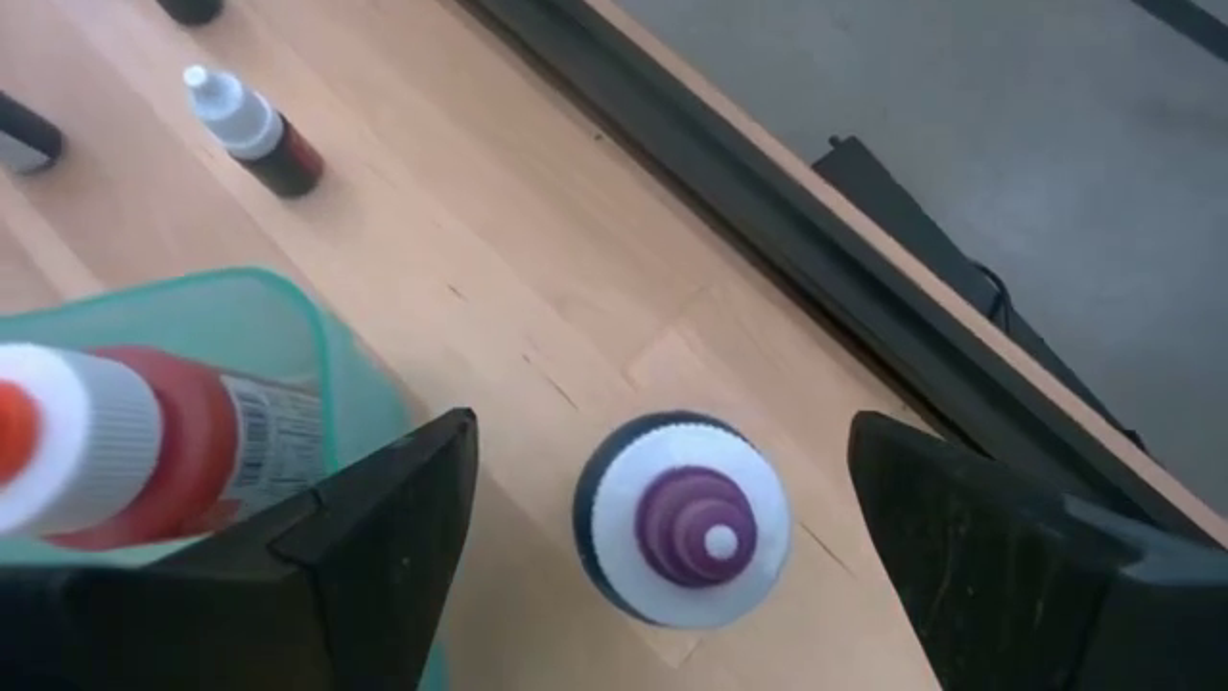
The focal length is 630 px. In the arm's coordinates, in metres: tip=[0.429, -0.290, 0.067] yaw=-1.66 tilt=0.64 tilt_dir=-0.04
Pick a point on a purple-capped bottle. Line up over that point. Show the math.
Purple-capped bottle: at (685, 523)
Spot straight below the gripper: (673, 452)
Gap right in the picture ≈ 0.000 m
Gap up in the picture ≈ -0.012 m
Picture right, in the arm's axes = (cos(yaw), sin(yaw)) = (cos(-1.66), sin(-1.66)) = (-0.089, -0.996)
Picture up, in the arm's axes = (-sin(yaw), cos(yaw)) = (0.996, -0.089)
Move = gap right × picture right + gap up × picture up = 0.000 × (-0.089, -0.996) + (-0.012) × (0.996, -0.089) = (-0.012, 0.001) m
New position = tip + move = (0.429, -0.290) + (-0.012, 0.001) = (0.417, -0.289) m
Distance to move = √((-0.012)² + 0.001²) = 0.012 m
Lined up already (within 0.02 m)? 0.012 < 0.02, so yes
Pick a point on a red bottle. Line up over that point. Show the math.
Red bottle: at (142, 452)
Spot straight below the gripper: (673, 452)
Gap right in the picture ≈ -0.080 m
Gap up in the picture ≈ -0.001 m
Picture right, in the arm's axes = (cos(yaw), sin(yaw)) = (cos(-1.66), sin(-1.66)) = (-0.089, -0.996)
Picture up, in the arm's axes = (-sin(yaw), cos(yaw)) = (0.996, -0.089)
Move = gap right × picture right + gap up × picture up = -0.080 × (-0.089, -0.996) + (-0.001) × (0.996, -0.089) = (0.006, 0.080) m
New position = tip + move = (0.429, -0.290) + (0.006, 0.080) = (0.435, -0.210) m
Distance to move = √(0.006² + 0.080²) = 0.080 m
Lined up already (within 0.02 m)? 0.080 ≥ 0.02, so no
